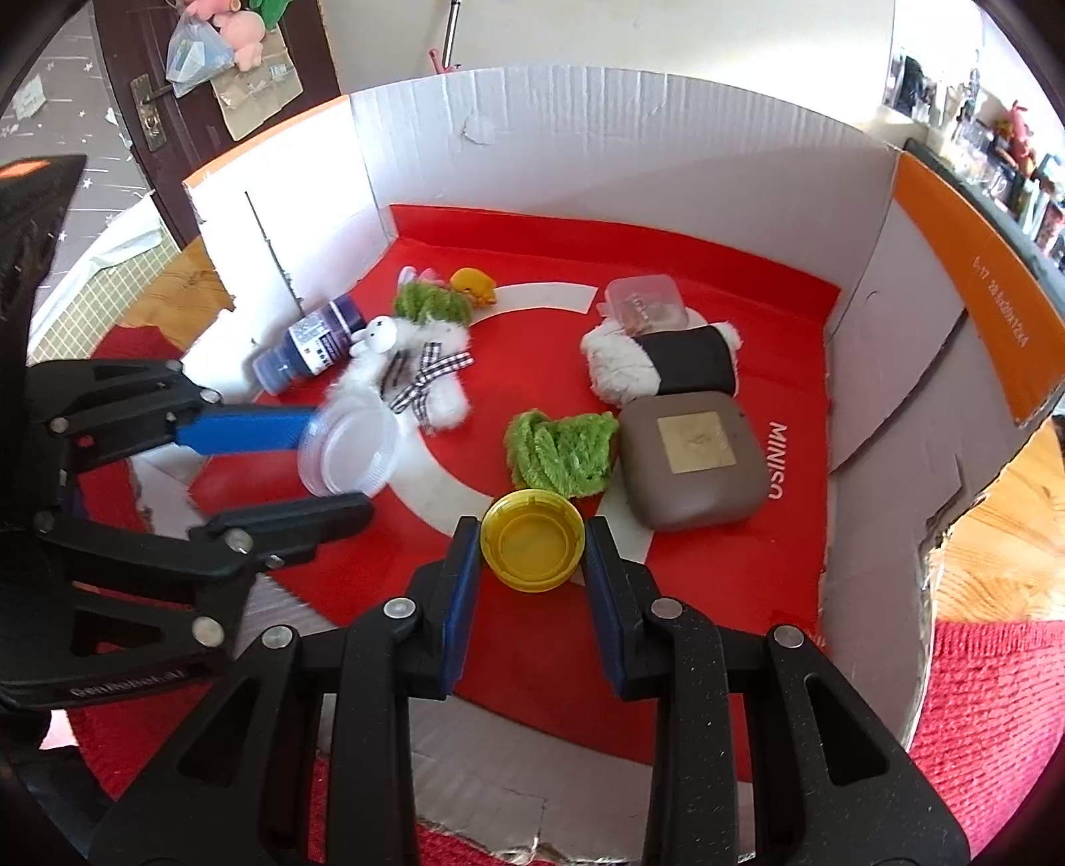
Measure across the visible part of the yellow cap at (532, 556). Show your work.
Real span ≈ 3.1 cm
Opposite edges: (532, 489), (532, 593)
Apparent span = 593 - 489 = 104 px
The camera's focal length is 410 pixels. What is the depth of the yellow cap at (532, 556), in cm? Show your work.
Distance = focal length · real span / apparent span = 410 · 3.1 / 104 = 12.2 cm
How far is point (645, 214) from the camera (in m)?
0.173
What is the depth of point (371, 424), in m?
0.137
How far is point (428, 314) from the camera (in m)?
0.164
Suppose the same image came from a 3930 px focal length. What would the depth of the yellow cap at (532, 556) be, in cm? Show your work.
Distance = focal length · real span / apparent span = 3930 · 3.1 / 104 = 117.1 cm
